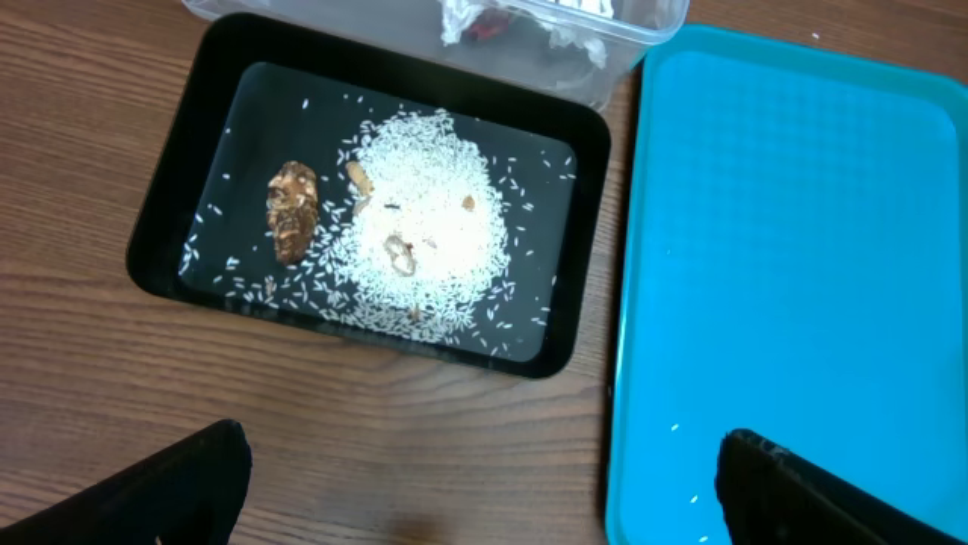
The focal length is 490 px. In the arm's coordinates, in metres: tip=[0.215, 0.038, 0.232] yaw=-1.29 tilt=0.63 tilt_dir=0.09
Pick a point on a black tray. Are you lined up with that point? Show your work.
Black tray: pixel (274, 67)
Going straight down, the gripper lands at: (434, 382)
Offset right in the image ≈ -0.118 m
Offset up in the image ≈ 0.215 m
Image right, in the arm's axes = (cos(yaw), sin(yaw)) = (cos(-1.29), sin(-1.29)) = (0.277, -0.961)
Image up, in the arm's axes = (-sin(yaw), cos(yaw)) = (0.961, 0.277)
Move = offset right × image right + offset up × image up = -0.118 × (0.277, -0.961) + 0.215 × (0.961, 0.277) = (0.174, 0.173) m
New position = tip + move = (0.215, 0.038) + (0.174, 0.173) = (0.389, 0.211) m
Length of the move = √(0.174² + 0.173²) = 0.245 m
Lined up (within 0.02 m)? 0.245 ≥ 0.02, so no
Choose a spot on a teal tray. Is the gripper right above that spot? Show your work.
Teal tray: pixel (791, 327)
Going straight down, the gripper lands at: (434, 382)
Offset right in the image ≈ 0.267 m
Offset up in the image ≈ 0.039 m
Image right, in the arm's axes = (cos(yaw), sin(yaw)) = (cos(-1.29), sin(-1.29)) = (0.277, -0.961)
Image up, in the arm's axes = (-sin(yaw), cos(yaw)) = (0.961, 0.277)
Move = offset right × image right + offset up × image up = 0.267 × (0.277, -0.961) + 0.039 × (0.961, 0.277) = (0.111, -0.246) m
New position = tip + move = (0.215, 0.038) + (0.111, -0.246) = (0.326, -0.208) m
Length of the move = √(0.111² + (-0.246)²) = 0.270 m
Lined up (within 0.02 m)? 0.270 ≥ 0.02, so no
